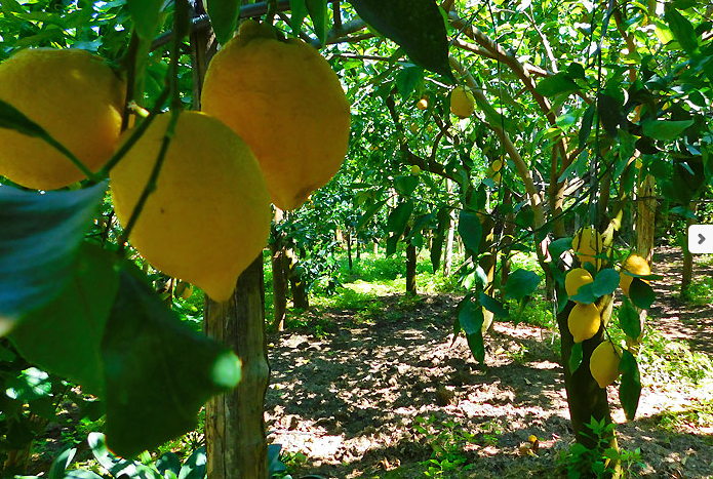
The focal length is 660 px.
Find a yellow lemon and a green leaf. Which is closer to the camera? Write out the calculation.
Yellow lemon: pixel (280, 109), depth ~ 37.6 cm
Green leaf: pixel (157, 371), depth ~ 30.7 cm
Comparison: 30.7 < 37.6
Closer to the camera: green leaf
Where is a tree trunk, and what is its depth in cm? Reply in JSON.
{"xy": [584, 383], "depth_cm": 150.7}
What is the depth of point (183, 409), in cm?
30.7
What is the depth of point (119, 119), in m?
0.377
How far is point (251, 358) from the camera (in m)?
0.537
